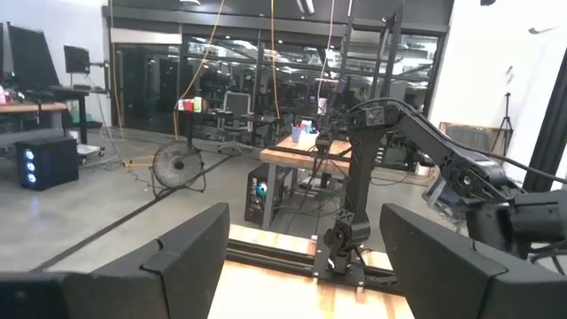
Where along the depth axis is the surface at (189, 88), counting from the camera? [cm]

The depth is 484.6 cm.

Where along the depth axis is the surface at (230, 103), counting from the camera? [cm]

The depth is 463.6 cm.

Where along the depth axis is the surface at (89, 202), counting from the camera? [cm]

The depth is 282.4 cm.

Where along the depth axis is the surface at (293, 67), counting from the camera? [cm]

The depth is 472.1 cm.

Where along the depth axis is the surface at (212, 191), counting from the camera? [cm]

The depth is 345.6 cm.

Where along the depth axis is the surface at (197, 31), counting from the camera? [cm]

The depth is 473.7 cm.

